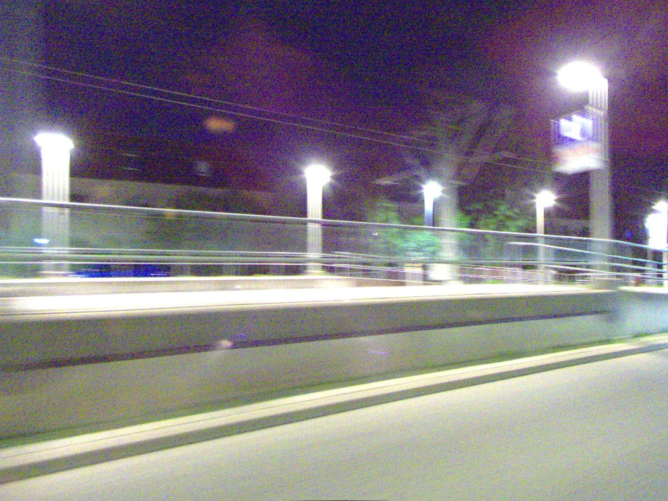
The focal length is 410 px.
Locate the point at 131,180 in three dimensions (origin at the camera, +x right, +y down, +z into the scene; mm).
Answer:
(-12420, -4160, 25564)

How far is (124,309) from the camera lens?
11.7 ft

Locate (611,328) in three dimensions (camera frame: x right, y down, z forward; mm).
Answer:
(5061, 1368, 7384)

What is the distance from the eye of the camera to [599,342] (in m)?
6.63

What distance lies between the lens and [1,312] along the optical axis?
3135 mm

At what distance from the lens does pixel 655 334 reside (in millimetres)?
7464

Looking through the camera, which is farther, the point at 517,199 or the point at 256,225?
the point at 517,199

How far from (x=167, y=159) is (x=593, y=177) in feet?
87.9

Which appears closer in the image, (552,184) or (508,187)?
(508,187)

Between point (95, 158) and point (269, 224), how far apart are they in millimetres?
13186

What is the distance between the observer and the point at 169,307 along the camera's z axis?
3711 millimetres

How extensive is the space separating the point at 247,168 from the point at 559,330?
88.9ft

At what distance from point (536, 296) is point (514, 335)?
26.5 inches

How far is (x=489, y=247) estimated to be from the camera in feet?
98.3

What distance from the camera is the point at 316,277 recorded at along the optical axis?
1429 centimetres

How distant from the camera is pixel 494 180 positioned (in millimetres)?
26562

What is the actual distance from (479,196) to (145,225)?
22.2 meters

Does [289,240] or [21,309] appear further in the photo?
[289,240]

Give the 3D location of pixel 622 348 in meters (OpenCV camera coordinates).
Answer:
(4.69, 1.53, 6.58)

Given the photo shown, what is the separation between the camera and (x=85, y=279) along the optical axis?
36.2 ft

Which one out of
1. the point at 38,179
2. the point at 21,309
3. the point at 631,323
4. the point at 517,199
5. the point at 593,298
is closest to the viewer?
the point at 21,309

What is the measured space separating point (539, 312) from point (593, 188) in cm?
279

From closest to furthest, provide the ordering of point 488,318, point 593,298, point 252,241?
point 488,318 → point 593,298 → point 252,241
